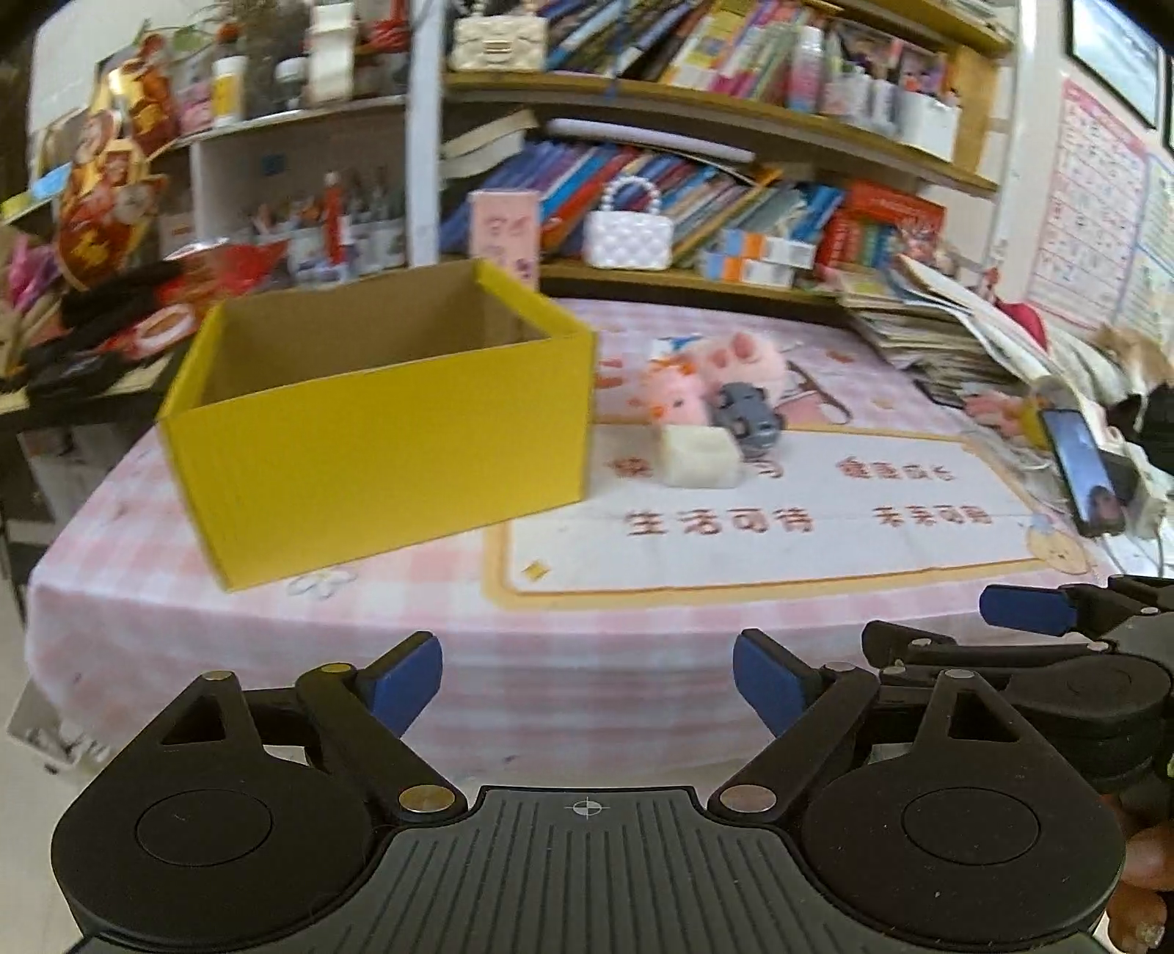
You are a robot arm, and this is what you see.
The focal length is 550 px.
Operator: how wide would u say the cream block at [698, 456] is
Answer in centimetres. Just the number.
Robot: 6.1
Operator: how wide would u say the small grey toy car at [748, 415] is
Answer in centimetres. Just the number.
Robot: 6.2
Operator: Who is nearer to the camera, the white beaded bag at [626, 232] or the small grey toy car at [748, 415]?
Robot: small grey toy car
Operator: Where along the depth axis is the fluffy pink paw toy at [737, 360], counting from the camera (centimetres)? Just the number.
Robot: 45.1
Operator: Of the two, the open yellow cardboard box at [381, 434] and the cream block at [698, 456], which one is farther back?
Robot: cream block
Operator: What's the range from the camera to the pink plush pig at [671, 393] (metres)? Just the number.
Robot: 0.416
